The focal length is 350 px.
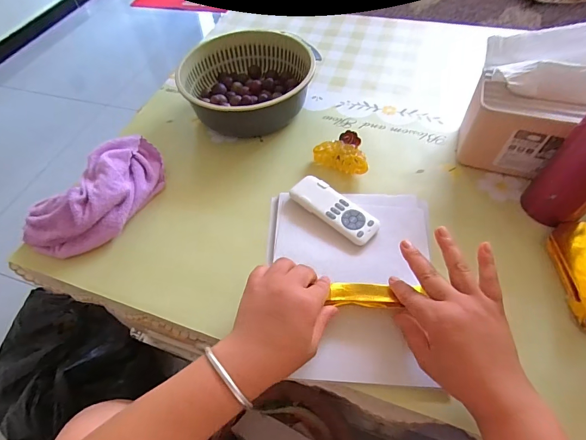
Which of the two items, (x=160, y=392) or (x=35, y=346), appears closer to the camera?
(x=160, y=392)

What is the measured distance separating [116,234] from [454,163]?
49.5 centimetres

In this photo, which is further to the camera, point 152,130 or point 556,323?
point 152,130

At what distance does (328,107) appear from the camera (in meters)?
0.620

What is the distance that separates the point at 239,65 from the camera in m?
0.653

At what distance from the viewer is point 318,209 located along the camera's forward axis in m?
0.463

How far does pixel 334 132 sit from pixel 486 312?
36.6 centimetres

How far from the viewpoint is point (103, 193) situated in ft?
1.465

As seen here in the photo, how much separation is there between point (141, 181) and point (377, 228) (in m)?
0.341

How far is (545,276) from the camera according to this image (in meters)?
0.417

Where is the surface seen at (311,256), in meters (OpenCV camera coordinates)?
(0.022, 0.046, 0.439)

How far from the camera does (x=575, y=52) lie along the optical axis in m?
0.470

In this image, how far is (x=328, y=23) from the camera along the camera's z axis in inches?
30.85

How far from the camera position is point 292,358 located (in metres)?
0.311

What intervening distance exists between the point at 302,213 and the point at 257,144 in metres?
0.175

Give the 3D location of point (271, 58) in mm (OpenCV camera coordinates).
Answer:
(-42, -303, 654)

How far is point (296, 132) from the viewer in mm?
585

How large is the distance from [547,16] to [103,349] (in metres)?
1.420

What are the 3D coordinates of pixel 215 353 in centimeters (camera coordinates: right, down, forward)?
(-7.0, 11.9, 30.7)

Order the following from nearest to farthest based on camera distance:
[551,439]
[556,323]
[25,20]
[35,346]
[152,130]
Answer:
[551,439] < [556,323] < [152,130] < [35,346] < [25,20]

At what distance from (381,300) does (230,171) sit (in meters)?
0.308

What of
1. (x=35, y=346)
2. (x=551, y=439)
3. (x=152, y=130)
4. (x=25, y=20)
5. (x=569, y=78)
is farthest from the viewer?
(x=25, y=20)
